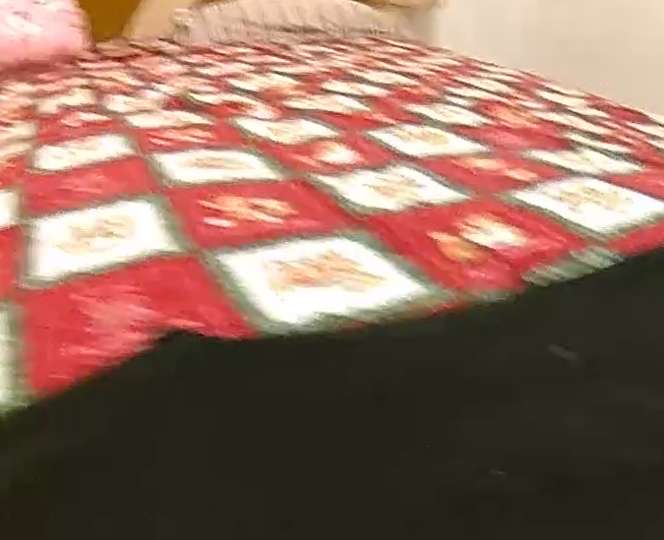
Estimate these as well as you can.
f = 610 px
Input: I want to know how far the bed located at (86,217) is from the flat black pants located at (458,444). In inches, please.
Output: 11.0 inches
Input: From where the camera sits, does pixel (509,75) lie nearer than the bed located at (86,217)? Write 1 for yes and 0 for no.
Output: 0
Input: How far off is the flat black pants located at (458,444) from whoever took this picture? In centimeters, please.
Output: 16.3 centimeters
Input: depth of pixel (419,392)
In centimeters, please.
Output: 18.3 centimeters
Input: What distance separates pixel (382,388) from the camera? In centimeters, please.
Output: 18.4 centimeters
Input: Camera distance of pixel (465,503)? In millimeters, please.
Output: 145 millimeters
